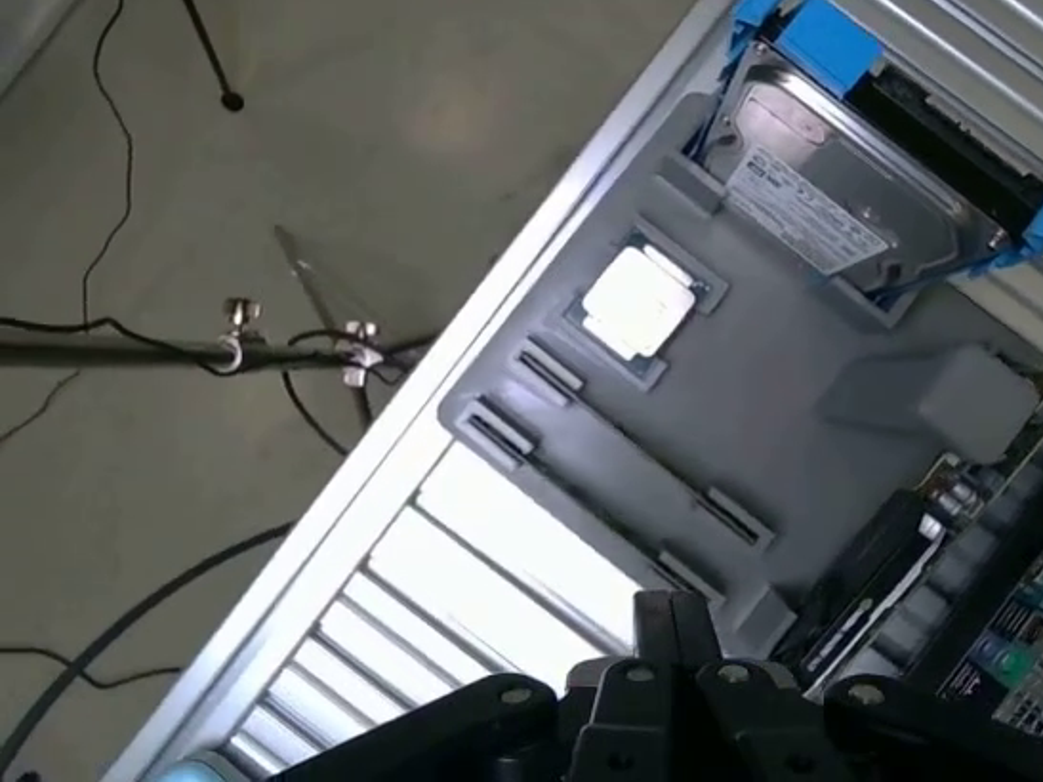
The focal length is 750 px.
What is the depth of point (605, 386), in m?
0.359
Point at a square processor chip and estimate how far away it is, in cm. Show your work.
Position in the image: (637, 304)
Endpoints: (603, 344), (672, 262)
Span in the image = √((672 - 603)² + (344 - 262)²) = 107 px
True span ≈ 5.0 cm
Distance from the camera = focal length × true span / span in the image = 750 × 5.0 / 107 = 35.0 cm
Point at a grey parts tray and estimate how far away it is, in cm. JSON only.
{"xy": [803, 344], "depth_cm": 36.4}
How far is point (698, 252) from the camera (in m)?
0.366
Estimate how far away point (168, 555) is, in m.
1.193
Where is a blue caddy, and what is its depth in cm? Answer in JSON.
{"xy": [832, 46], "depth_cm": 21.6}
